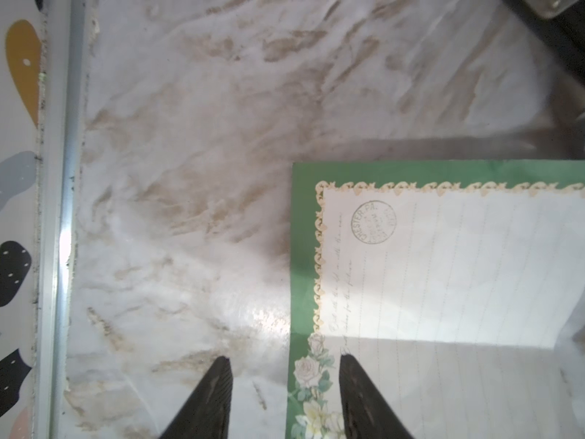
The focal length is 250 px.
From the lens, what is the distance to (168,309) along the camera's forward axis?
5.30 inches

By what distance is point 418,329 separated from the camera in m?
0.120

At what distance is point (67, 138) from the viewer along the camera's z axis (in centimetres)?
13.1

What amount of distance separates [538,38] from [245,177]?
4.83 inches

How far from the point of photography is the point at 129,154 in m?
0.123

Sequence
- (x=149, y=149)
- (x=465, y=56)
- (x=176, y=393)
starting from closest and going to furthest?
1. (x=465, y=56)
2. (x=149, y=149)
3. (x=176, y=393)

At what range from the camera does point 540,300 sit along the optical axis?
0.354 ft

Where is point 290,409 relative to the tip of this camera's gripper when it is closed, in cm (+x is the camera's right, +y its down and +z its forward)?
(0.1, 4.2, 3.6)

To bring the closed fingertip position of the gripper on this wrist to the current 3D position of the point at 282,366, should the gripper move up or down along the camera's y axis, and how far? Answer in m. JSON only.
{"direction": "down", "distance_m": 0.021}

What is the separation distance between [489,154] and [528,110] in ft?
0.062

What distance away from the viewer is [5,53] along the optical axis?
15.4 cm

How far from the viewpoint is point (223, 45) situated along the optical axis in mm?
109

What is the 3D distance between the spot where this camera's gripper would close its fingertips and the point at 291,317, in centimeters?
3.2

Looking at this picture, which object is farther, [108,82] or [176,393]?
[176,393]

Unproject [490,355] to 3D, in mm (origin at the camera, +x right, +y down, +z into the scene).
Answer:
(93, 60, 115)

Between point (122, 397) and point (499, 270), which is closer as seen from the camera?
point (499, 270)

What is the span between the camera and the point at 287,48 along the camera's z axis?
0.350 ft

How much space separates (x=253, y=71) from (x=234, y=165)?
3.9cm

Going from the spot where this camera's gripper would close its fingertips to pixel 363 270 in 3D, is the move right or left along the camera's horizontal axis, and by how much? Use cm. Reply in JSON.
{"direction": "right", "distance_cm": 3.6}

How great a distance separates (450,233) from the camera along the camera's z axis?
0.108 m

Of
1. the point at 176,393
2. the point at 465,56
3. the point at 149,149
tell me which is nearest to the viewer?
the point at 465,56

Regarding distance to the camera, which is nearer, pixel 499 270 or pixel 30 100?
pixel 499 270

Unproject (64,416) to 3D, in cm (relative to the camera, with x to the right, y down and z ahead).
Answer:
(-15.6, 12.6, 15.9)

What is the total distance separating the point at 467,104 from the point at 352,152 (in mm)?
47

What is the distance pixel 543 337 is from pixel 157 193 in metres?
0.192

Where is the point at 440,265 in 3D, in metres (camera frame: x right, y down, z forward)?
(0.066, 0.019, 0.111)

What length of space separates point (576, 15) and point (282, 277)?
132 millimetres
